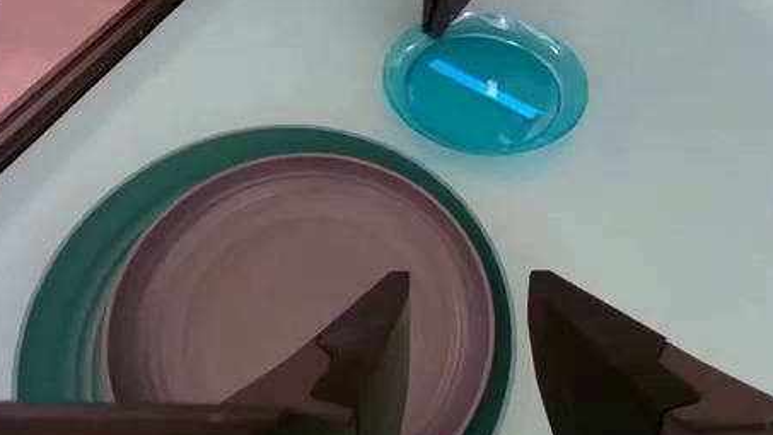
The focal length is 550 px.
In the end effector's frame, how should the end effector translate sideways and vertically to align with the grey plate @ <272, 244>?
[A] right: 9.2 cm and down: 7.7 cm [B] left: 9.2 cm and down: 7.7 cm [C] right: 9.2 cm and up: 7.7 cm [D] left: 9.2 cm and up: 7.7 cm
B
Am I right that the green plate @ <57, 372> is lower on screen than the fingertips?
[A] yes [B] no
A
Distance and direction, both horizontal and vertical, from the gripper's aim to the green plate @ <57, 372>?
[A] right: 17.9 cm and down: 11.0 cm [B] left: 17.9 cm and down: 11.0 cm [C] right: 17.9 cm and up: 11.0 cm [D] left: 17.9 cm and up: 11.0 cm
B
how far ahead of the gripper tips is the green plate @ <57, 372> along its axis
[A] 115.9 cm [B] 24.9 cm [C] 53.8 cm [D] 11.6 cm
D
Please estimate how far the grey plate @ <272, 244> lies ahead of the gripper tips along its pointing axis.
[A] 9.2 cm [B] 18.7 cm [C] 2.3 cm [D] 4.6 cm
B
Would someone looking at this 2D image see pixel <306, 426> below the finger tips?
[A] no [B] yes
B
